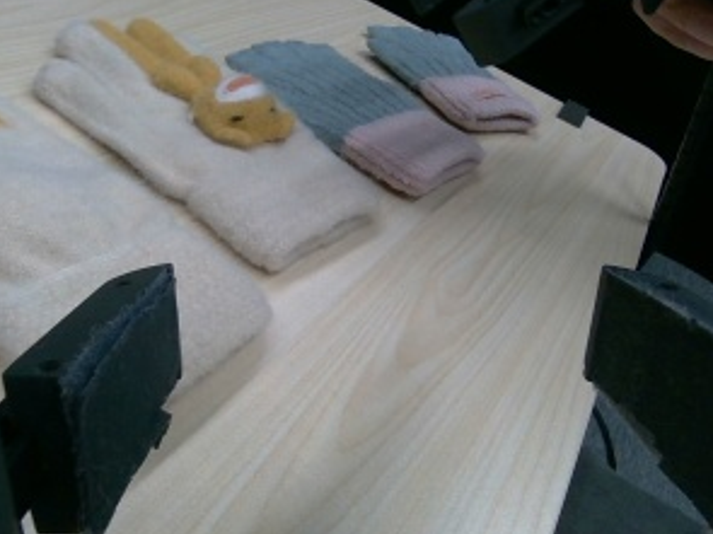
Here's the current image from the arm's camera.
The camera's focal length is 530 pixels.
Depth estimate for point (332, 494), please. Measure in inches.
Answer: about 6.0 inches
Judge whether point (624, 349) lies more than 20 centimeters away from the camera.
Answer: no
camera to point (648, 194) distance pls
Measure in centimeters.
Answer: about 37.1 centimeters
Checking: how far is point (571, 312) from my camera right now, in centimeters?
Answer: about 24.8 centimeters
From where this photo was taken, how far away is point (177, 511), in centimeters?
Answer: about 13.7 centimeters
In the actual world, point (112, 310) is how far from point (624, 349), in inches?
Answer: about 3.2 inches
